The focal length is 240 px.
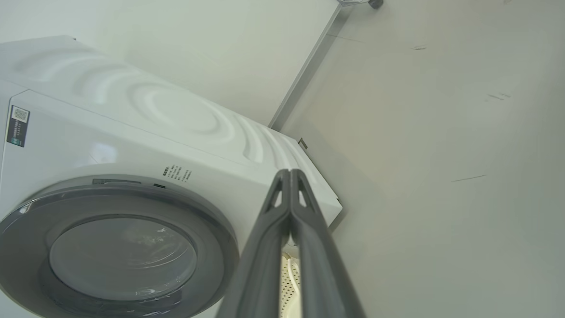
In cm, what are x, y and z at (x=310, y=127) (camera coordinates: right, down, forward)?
(10.9, -12.5, 95.9)

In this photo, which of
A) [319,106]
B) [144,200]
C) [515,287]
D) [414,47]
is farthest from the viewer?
[319,106]

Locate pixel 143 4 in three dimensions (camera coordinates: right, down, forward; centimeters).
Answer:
(-46.1, -51.1, 80.0)

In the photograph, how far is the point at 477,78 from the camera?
46.4 cm

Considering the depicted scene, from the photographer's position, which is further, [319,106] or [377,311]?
[319,106]

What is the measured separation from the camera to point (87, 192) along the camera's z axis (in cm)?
39.8

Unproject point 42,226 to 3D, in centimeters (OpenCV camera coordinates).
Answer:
(-42.1, 11.7, 39.3)

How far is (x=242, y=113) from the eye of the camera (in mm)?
1047

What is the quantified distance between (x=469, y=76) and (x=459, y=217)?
0.287 metres

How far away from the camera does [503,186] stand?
1.202 feet

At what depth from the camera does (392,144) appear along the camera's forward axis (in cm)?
58.5

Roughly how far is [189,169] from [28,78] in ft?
0.967

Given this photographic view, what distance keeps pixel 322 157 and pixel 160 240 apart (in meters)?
0.536

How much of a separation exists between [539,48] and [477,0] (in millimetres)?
206

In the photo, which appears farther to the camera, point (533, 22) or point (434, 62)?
point (434, 62)

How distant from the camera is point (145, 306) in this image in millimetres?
584

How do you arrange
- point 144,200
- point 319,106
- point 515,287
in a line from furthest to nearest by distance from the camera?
point 319,106 → point 144,200 → point 515,287

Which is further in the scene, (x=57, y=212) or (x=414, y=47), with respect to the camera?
(x=414, y=47)

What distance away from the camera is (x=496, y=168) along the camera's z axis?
0.384 metres

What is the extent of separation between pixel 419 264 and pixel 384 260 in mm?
74

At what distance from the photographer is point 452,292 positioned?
36.8 centimetres

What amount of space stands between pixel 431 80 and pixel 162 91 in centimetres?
67.3

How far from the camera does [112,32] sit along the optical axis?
31.91 inches
